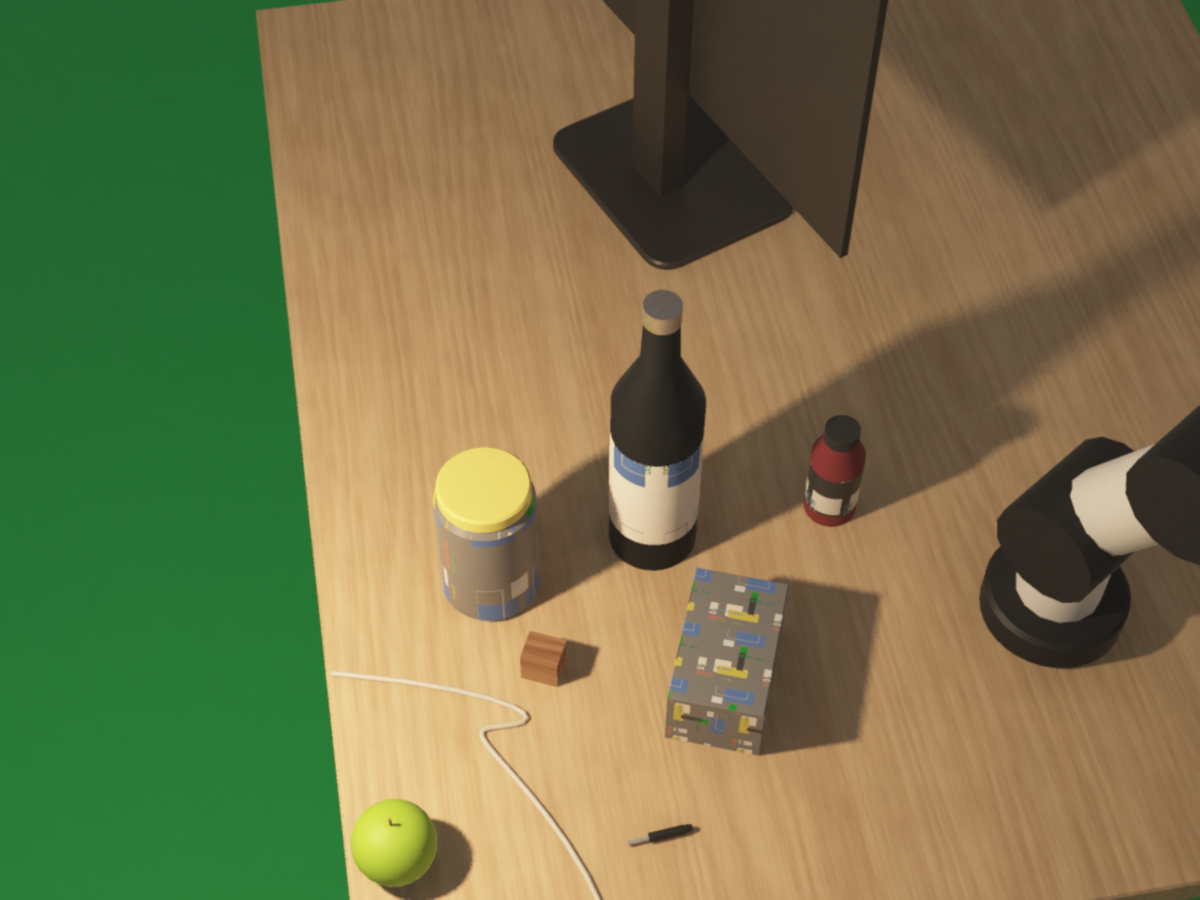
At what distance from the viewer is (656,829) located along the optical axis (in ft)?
4.842

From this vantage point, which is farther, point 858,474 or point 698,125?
point 698,125

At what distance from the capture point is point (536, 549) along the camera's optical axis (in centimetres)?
155.5

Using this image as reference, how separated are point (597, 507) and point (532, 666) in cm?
18.4

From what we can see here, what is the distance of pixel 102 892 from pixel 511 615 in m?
1.064

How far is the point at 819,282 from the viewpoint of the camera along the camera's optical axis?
5.972 feet

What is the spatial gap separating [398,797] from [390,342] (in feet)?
1.542

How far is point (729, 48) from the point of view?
65.85 inches

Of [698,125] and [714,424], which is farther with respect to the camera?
[698,125]

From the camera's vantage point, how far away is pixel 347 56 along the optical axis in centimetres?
201.1

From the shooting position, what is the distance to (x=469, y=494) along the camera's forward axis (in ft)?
4.889

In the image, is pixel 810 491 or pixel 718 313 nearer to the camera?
pixel 810 491

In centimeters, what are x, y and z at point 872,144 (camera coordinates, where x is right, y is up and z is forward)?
(27.9, 31.2, 193.4)

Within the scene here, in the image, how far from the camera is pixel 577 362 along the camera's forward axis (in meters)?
1.759

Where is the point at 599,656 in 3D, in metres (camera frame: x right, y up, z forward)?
(0.000, -0.171, 1.569)

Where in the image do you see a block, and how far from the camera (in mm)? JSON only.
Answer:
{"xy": [543, 658], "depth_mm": 1530}

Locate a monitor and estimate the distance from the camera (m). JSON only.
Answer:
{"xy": [759, 96], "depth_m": 1.662}

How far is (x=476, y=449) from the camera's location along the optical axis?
4.976 feet

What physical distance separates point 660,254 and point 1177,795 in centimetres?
69.4
